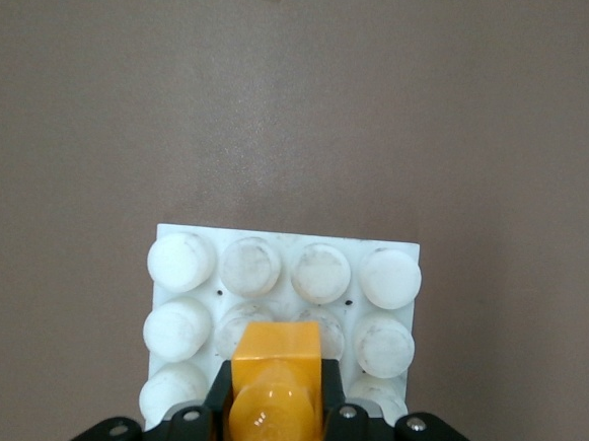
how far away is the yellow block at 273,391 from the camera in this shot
120 mm.
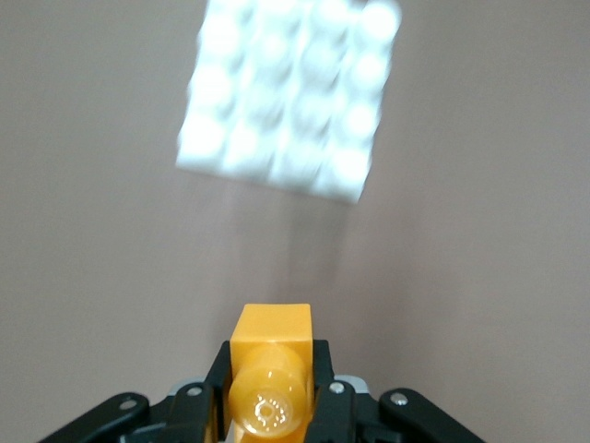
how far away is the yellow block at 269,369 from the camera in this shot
122 mm.
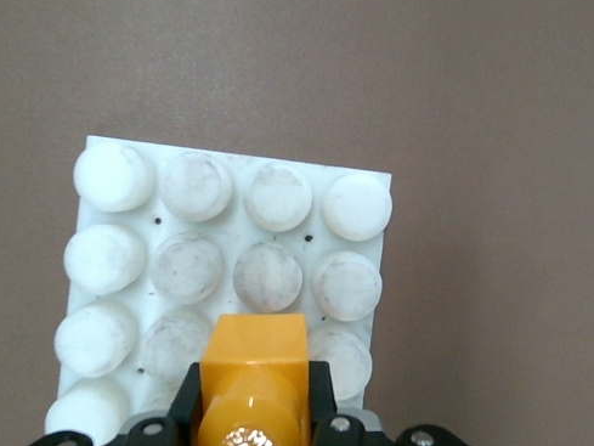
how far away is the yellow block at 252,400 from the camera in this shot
123 mm.
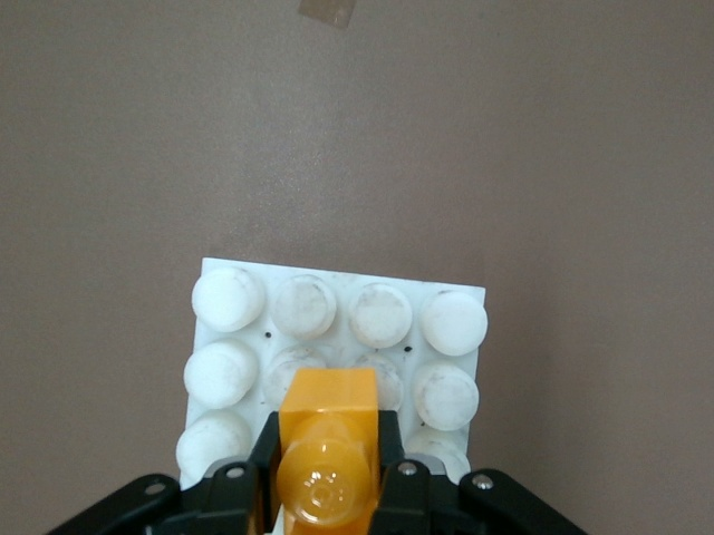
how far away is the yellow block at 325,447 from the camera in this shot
121 mm.
